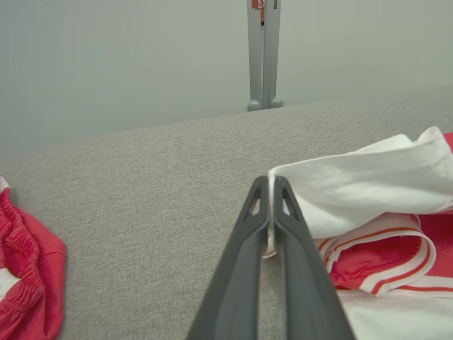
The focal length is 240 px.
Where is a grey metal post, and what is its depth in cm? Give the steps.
Pixel: (268, 55)
Opposite edges: (249, 55), (278, 55)
Span in the image = 278 - 249 = 29 px
Actual span ≈ 7.7 cm
Depth = focal length · actual span / span in the image = 240 · 7.7 / 29 = 63.7 cm
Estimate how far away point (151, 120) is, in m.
0.652
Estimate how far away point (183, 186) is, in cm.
26.9
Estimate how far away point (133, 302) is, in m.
0.183
